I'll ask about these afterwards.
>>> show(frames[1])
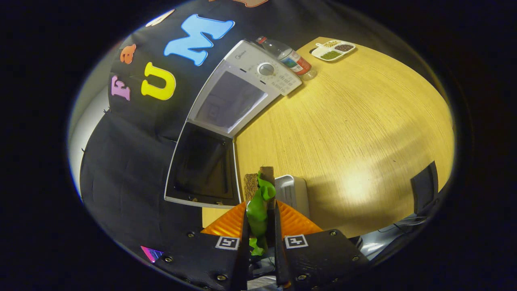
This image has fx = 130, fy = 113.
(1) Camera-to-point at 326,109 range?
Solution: 26.0 cm.
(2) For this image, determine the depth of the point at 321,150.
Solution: 24.9 cm.
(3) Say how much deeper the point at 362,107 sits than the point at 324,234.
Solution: 12.9 cm.
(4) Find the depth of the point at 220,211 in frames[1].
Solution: 50.8 cm.
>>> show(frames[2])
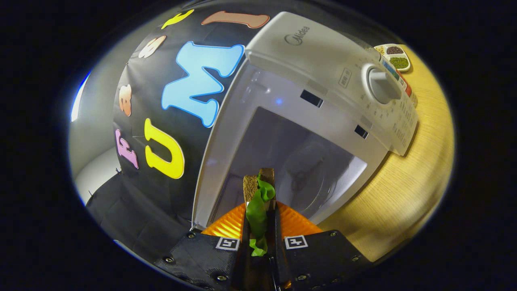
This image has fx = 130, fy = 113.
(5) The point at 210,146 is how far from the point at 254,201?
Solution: 7.3 cm.
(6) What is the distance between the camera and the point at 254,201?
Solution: 10.8 cm.
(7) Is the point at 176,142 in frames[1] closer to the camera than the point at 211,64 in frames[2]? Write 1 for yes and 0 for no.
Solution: 0
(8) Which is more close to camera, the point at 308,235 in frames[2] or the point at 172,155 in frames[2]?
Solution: The point at 308,235 in frames[2].
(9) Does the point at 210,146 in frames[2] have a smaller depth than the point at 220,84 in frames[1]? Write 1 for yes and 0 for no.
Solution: 1
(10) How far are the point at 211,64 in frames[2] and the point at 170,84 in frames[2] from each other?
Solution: 20.5 cm.
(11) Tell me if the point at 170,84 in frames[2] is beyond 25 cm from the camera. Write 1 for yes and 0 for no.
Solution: 1
